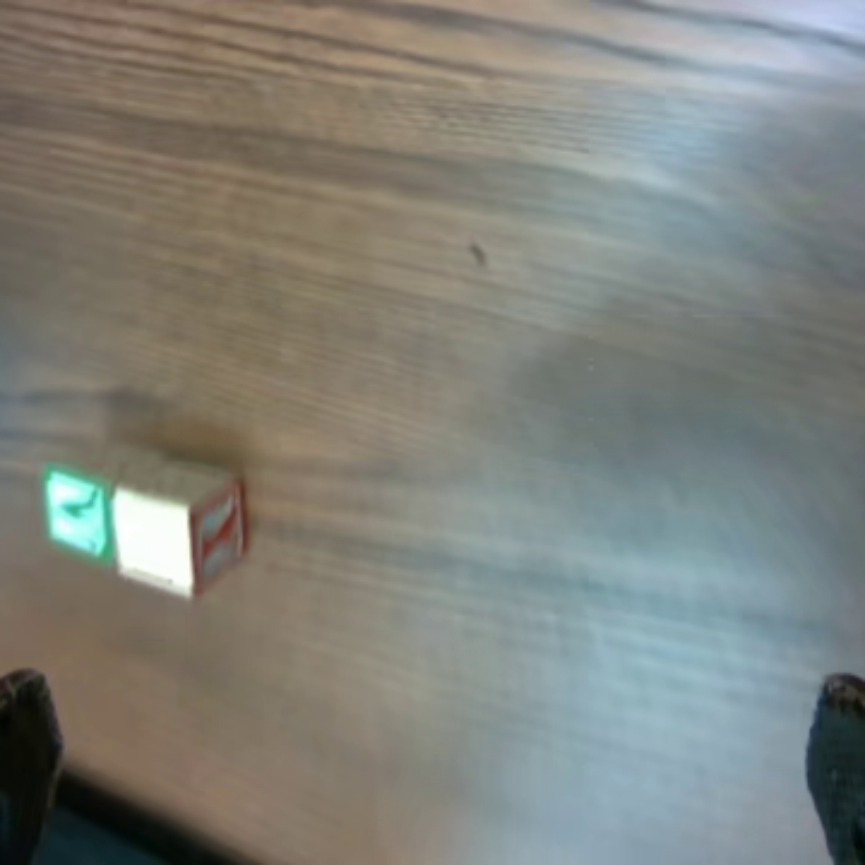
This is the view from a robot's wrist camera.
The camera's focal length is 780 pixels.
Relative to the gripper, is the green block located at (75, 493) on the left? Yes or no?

Yes.

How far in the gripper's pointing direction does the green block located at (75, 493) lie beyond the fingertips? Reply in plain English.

The forward offset of the green block located at (75, 493) from the gripper's fingertips along the approach axis is 15.0 centimeters.

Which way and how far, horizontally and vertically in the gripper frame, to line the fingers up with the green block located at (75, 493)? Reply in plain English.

The alignment correction needed for the green block located at (75, 493) in the gripper's frame is 11.6 centimeters left and 5.4 centimeters down.

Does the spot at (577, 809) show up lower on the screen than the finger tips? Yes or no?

Yes.

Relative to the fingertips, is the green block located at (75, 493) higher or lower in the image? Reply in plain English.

The green block located at (75, 493) is higher in the image.

